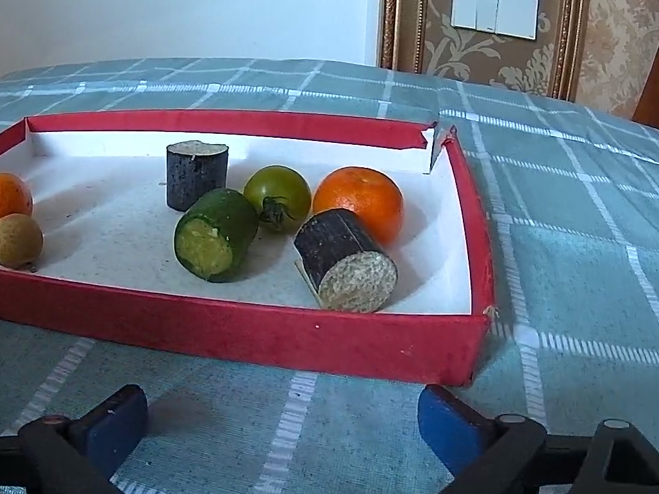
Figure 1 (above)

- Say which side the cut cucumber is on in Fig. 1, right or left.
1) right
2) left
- 2
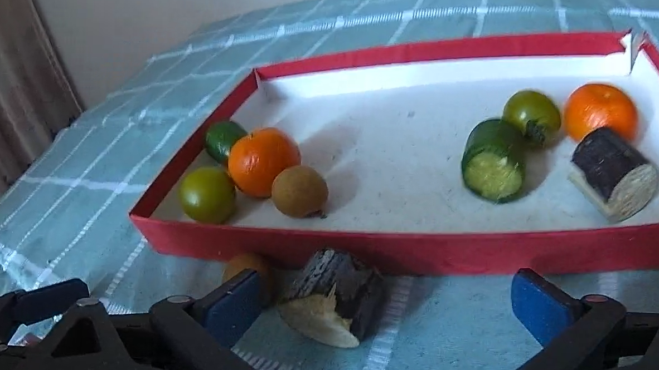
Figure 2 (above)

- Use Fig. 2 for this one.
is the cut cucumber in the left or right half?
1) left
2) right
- 2
